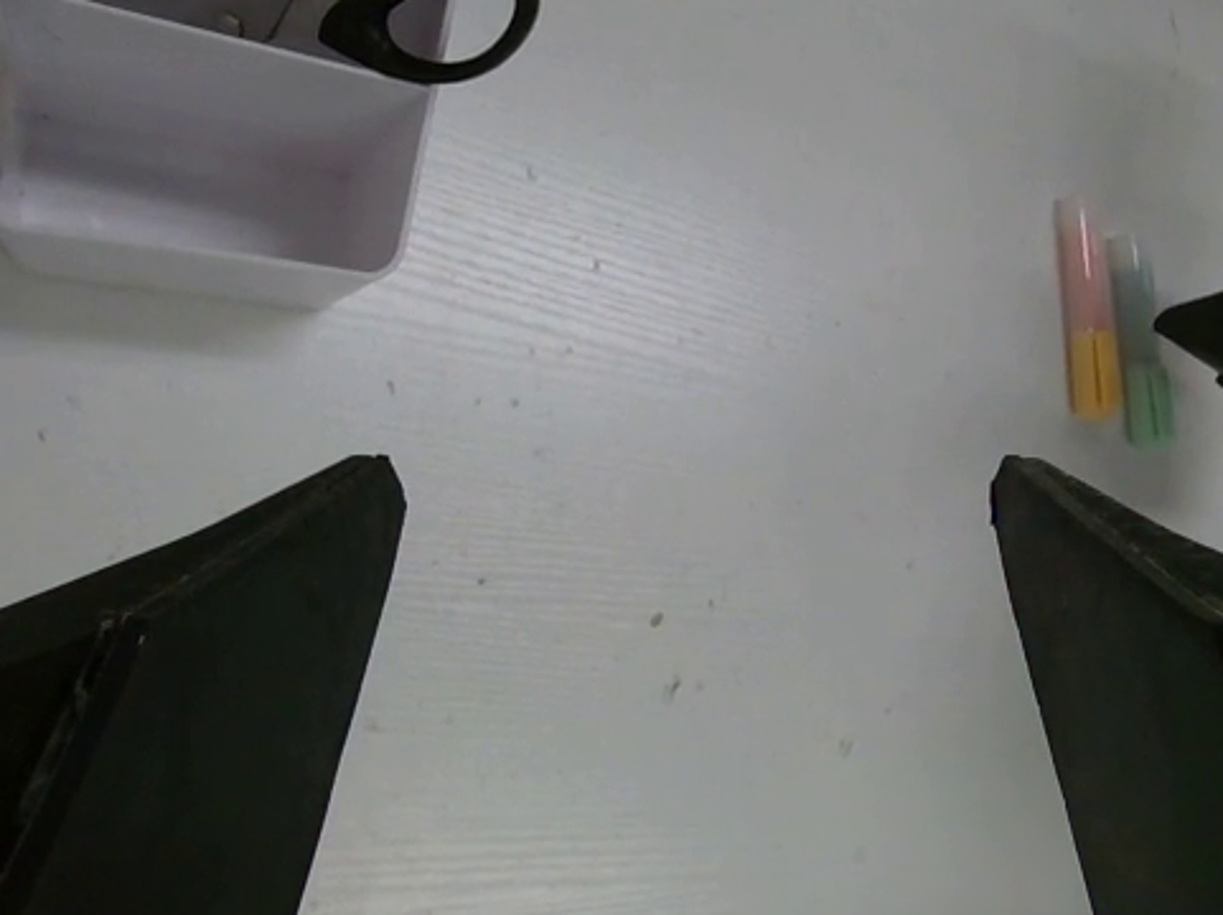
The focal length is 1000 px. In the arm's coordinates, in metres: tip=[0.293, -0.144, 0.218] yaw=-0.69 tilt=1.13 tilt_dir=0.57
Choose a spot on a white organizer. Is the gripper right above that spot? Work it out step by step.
White organizer: at (163, 151)
Spot straight below the gripper: (371, 499)
Offset right in the picture ≈ -0.068 m
Offset up in the picture ≈ 0.102 m
Picture right, in the arm's axes = (cos(yaw), sin(yaw)) = (cos(-0.69), sin(-0.69)) = (0.771, -0.637)
Picture up, in the arm's axes = (-sin(yaw), cos(yaw)) = (0.637, 0.771)
Move = offset right × picture right + offset up × picture up = -0.068 × (0.771, -0.637) + 0.102 × (0.637, 0.771) = (0.013, 0.122) m
Goal = tip + move = (0.293, -0.144) + (0.013, 0.122) = (0.306, -0.022) m
Length of the move = √(0.013² + 0.122²) = 0.123 m
Lined up (within 0.02 m)? 0.123 ≥ 0.02, so no
